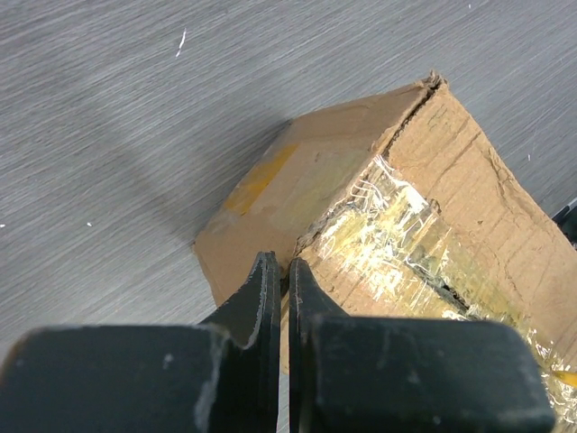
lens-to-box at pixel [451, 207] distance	17.3 cm
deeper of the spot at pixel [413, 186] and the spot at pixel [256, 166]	The spot at pixel [256, 166]
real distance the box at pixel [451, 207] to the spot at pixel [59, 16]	29.0 cm
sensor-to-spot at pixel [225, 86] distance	29.7 cm
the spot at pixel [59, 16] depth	25.0 cm
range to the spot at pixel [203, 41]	28.6 cm
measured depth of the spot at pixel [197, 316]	31.2 cm
